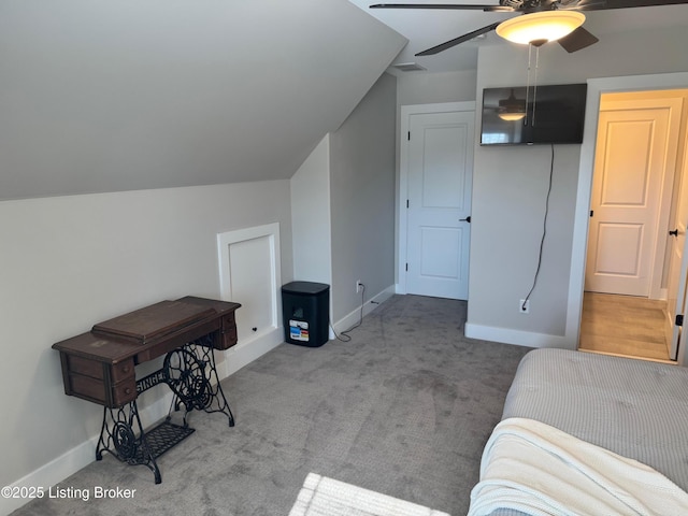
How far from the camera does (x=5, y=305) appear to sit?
2025 mm

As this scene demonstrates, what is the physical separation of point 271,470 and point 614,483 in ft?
5.10

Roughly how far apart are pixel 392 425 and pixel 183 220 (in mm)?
1761

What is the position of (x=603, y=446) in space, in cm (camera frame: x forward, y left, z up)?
(157, -87, -63)

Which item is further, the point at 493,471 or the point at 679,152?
the point at 679,152

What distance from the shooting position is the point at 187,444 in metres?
2.55

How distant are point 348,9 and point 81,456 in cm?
272

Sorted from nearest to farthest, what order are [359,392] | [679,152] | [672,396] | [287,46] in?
[672,396] < [287,46] < [359,392] < [679,152]

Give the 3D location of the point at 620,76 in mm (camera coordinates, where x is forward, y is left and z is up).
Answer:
(3293, -1936, 1267)

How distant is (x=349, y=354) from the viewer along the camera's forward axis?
12.3 feet

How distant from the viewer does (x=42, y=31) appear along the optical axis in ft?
5.05

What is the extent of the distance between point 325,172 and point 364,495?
245 centimetres

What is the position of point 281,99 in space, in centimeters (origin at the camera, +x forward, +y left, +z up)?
(288, 38, 97)

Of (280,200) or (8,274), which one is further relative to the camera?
(280,200)

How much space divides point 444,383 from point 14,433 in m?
2.44

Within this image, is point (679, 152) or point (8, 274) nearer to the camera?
point (8, 274)

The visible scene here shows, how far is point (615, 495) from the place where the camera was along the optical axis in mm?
1297

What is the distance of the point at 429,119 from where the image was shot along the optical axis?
4.88m

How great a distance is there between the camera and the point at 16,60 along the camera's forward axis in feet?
5.10

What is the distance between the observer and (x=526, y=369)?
220 centimetres

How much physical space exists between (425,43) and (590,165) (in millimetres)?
1500

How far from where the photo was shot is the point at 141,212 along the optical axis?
2633mm

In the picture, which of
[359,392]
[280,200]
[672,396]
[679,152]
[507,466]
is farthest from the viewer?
[679,152]
